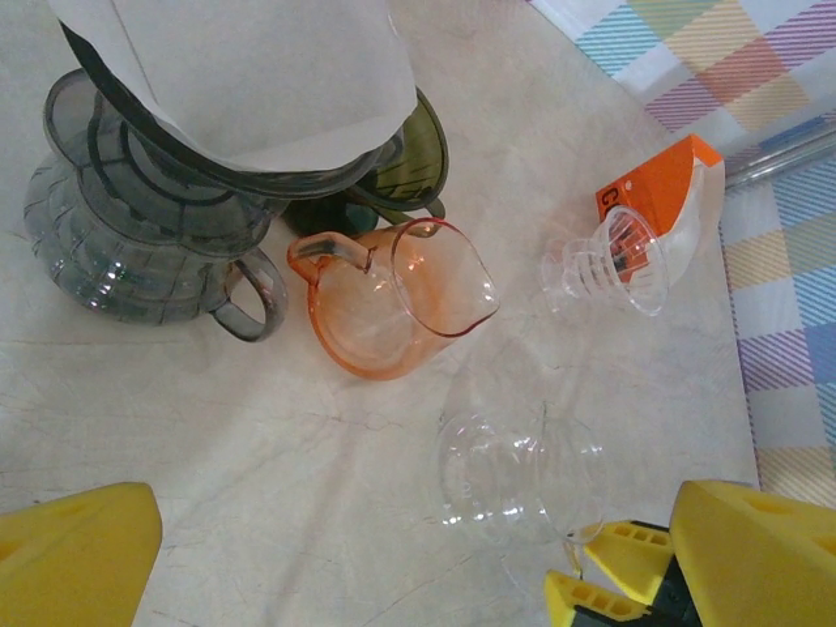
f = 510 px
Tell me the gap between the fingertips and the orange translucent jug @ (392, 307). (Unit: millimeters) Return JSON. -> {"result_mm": 208}
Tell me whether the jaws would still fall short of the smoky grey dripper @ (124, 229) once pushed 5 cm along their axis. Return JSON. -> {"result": true}
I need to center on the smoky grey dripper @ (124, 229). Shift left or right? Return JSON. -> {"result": "left"}
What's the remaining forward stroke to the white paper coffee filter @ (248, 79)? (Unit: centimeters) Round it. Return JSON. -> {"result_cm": 14}
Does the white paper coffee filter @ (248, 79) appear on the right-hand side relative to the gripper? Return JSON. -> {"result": false}
